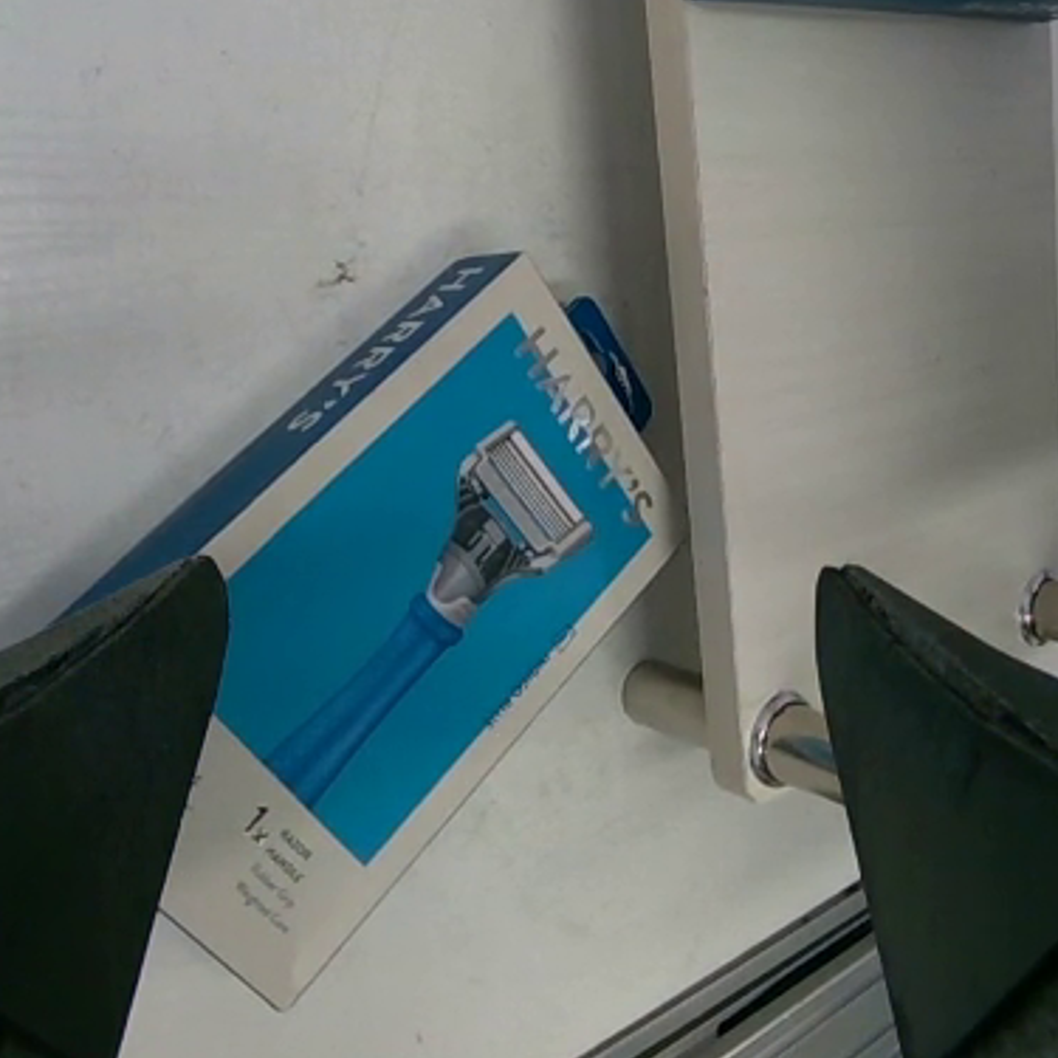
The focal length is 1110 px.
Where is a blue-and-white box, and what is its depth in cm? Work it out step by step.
Pixel: (438, 529)
Edge pixels: (218, 477), (518, 734)
Span in the image = sqrt((518 - 218)^2 + (734 - 477)^2) = 395 px
Actual span ≈ 11.4 cm
Depth = focal length * actual span / span in the image = 1110 * 11.4 / 395 = 32.0 cm
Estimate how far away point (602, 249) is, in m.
0.378
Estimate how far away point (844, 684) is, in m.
0.136
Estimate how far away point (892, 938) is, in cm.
11.6
